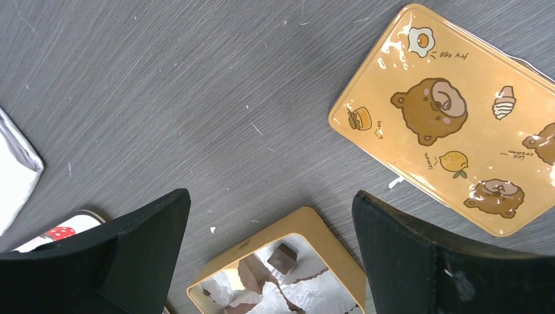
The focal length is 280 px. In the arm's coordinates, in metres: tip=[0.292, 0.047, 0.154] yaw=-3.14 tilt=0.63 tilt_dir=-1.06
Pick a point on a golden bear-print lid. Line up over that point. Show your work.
Golden bear-print lid: at (444, 107)
Going straight down, the gripper lands at: (320, 133)
Error right in the image ~ 0.100 m
Error up in the image ~ 0.033 m
Image right, in the arm's axes = (cos(yaw), sin(yaw)) = (cos(-3.14), sin(-3.14)) = (-1.000, -0.002)
Image up, in the arm's axes = (-sin(yaw), cos(yaw)) = (0.002, -1.000)
Move = error right * image right + error up * image up = 0.100 * (-1.000, -0.002) + 0.033 * (0.002, -1.000) = (-0.100, -0.033) m
Target = tip + move = (0.292, 0.047) + (-0.100, -0.033) = (0.192, 0.014) m
Length of the move = sqrt((-0.100)**2 + (-0.033)**2) = 0.105 m
Already lined up (within 0.02 m)? 0.105 >= 0.02, so no
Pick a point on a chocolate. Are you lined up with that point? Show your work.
Chocolate: at (282, 260)
Going straight down, the gripper lands at: (320, 133)
Error right in the image ~ -0.032 m
Error up in the image ~ -0.145 m
Image right, in the arm's axes = (cos(yaw), sin(yaw)) = (cos(-3.14), sin(-3.14)) = (-1.000, -0.002)
Image up, in the arm's axes = (-sin(yaw), cos(yaw)) = (0.002, -1.000)
Move = error right * image right + error up * image up = -0.032 * (-1.000, -0.002) + (-0.145) * (0.002, -1.000) = (0.032, 0.145) m
Target = tip + move = (0.292, 0.047) + (0.032, 0.145) = (0.324, 0.192) m
Length of the move = sqrt(0.032**2 + 0.145**2) = 0.148 m
Lined up (within 0.02 m)? 0.148 >= 0.02, so no
